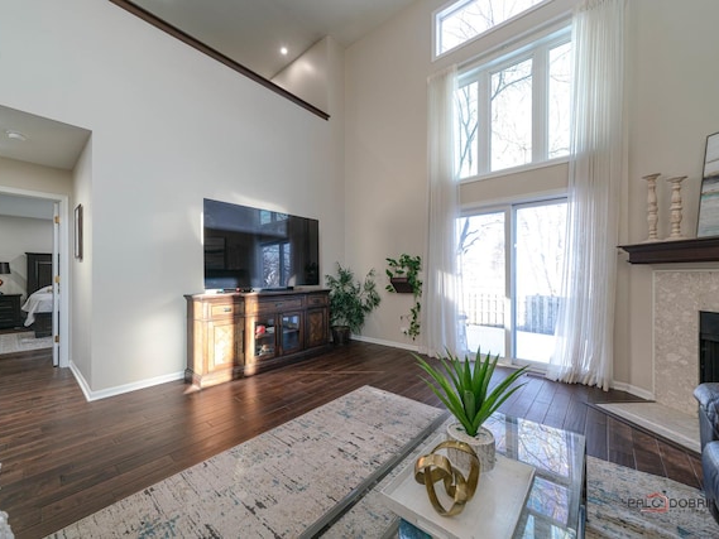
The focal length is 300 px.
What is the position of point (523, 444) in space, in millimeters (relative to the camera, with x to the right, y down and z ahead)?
(793, 855, 1492)

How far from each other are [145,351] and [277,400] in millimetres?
1439

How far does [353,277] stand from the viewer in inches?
200

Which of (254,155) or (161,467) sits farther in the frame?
(254,155)

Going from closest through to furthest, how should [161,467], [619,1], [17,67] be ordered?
[161,467], [17,67], [619,1]

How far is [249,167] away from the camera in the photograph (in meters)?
3.75

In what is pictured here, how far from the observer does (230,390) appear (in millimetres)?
2824

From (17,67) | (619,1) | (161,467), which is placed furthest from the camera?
(619,1)

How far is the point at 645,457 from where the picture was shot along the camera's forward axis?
1.92 meters

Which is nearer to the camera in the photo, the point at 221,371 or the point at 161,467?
the point at 161,467

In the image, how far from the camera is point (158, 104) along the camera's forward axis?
294 cm

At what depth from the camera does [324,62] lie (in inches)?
197

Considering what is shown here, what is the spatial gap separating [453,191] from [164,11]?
510 cm

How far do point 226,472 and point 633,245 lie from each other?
11.7ft

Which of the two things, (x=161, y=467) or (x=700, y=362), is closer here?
(x=161, y=467)

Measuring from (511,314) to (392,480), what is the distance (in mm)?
3124

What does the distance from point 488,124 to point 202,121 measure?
3449mm

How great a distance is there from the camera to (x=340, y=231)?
5098mm

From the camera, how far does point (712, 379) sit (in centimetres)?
238

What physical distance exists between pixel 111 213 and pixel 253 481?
2597 mm

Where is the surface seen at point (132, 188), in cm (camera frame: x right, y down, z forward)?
(-219, -78, 275)

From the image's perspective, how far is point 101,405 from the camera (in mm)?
2424

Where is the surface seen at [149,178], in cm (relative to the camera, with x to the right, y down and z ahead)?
(-210, -91, 286)
